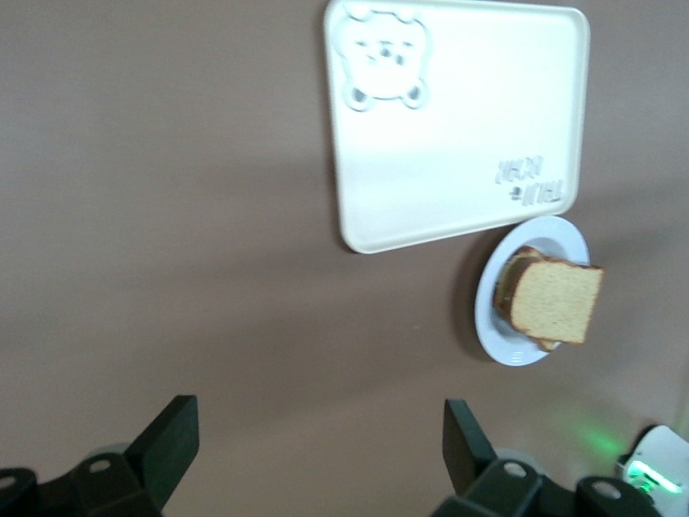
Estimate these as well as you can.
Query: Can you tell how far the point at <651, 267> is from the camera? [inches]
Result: about 30.0 inches
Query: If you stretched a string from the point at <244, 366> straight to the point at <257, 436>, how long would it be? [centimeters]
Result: about 9.1 centimeters
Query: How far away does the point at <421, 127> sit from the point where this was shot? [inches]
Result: about 18.9 inches
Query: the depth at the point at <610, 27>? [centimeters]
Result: about 58.0 centimeters
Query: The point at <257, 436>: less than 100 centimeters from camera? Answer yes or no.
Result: yes
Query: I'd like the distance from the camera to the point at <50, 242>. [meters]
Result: about 0.351 meters
